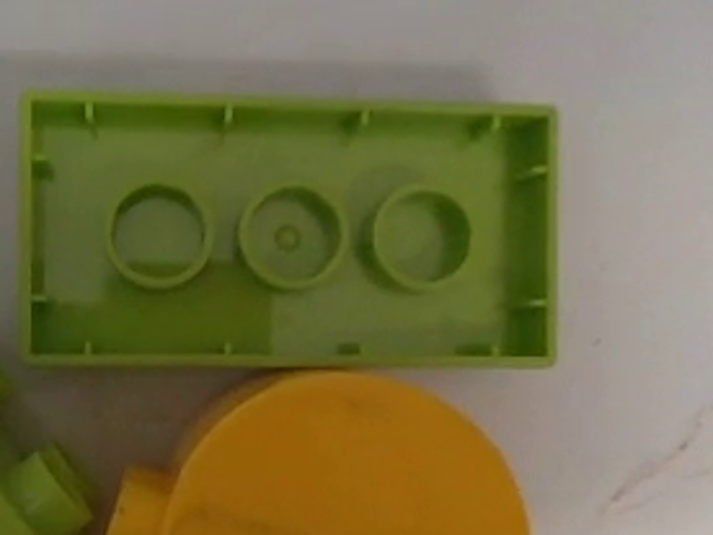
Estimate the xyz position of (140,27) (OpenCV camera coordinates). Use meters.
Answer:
(-0.028, -0.031, 0.132)

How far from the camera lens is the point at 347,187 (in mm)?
127

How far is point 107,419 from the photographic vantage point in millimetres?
127

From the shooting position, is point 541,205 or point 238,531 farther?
point 541,205

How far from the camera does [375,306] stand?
127 millimetres

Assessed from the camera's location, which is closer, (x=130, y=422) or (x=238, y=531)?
(x=238, y=531)

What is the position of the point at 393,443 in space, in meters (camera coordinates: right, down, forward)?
(0.004, 0.018, 0.102)

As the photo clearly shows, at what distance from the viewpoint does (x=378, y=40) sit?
0.138 meters

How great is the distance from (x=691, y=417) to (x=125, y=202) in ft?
0.269

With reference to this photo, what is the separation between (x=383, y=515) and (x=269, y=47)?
0.212 feet

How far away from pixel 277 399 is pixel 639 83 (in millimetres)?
75

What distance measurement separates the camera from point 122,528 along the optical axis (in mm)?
100

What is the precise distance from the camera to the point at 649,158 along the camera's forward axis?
0.145 metres

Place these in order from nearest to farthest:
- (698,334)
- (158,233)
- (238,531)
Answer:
(238,531) → (158,233) → (698,334)

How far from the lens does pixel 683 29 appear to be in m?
0.147

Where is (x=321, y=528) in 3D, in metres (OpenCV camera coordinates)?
(-0.004, 0.026, 0.100)

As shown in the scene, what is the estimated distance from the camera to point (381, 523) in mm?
101

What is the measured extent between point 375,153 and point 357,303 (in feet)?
0.061

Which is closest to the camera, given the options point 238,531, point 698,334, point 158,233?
point 238,531

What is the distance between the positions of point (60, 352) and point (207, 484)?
3.1 cm

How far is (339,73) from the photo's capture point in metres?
0.137

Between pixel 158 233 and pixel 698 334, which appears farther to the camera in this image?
pixel 698 334

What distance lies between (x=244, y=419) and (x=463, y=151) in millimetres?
49
